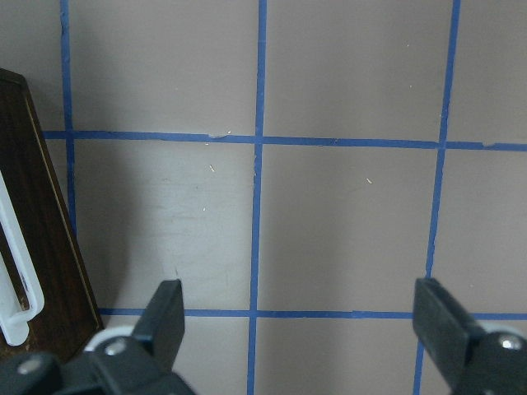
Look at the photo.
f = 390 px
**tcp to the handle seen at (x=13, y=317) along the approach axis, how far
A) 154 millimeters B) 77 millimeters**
A

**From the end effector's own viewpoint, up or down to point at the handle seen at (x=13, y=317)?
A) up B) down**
B

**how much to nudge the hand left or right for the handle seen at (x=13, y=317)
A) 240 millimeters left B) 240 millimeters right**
A

